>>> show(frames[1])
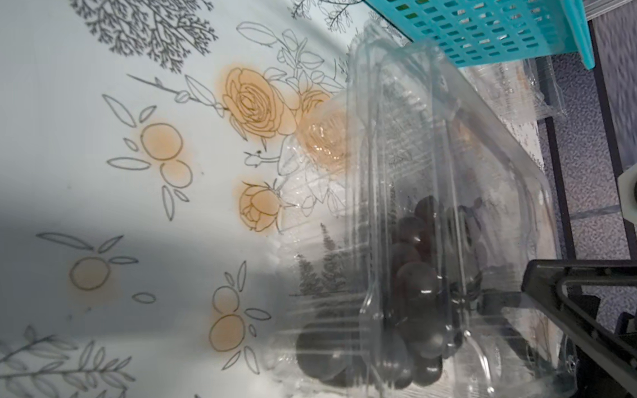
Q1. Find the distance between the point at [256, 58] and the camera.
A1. Approximately 16.6 centimeters

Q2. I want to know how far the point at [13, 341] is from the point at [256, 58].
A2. Approximately 11.8 centimeters

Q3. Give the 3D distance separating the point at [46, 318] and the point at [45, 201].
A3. Approximately 2.7 centimeters

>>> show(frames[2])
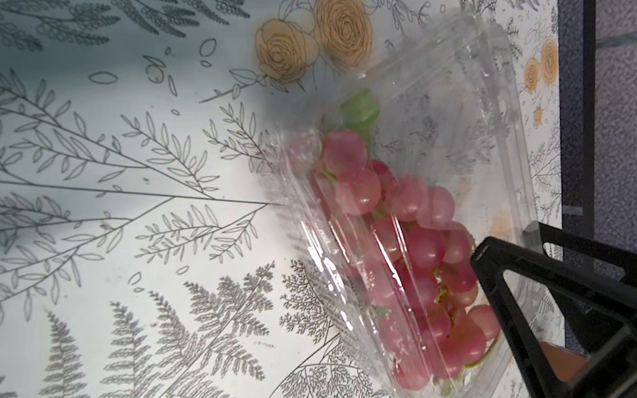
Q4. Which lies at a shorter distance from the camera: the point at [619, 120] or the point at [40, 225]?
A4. The point at [40, 225]

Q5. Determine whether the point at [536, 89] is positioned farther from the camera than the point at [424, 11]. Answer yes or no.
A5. Yes

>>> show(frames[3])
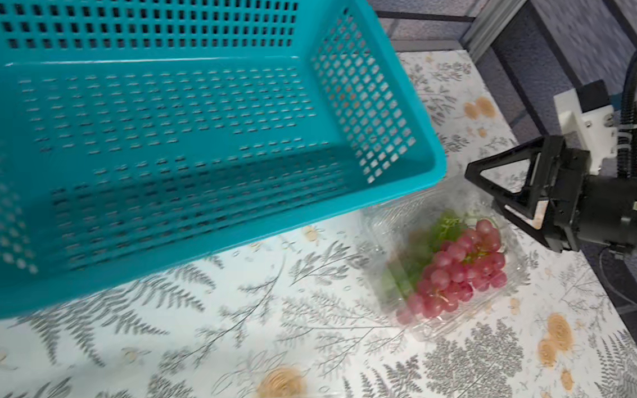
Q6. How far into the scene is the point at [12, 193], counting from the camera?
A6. Approximately 31.3 centimeters

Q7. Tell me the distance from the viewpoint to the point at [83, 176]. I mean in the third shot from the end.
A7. Approximately 11.3 centimeters

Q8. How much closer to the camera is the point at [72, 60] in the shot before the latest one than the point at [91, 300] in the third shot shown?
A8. 16.5 centimeters

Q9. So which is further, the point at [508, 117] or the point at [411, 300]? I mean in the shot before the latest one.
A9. The point at [508, 117]

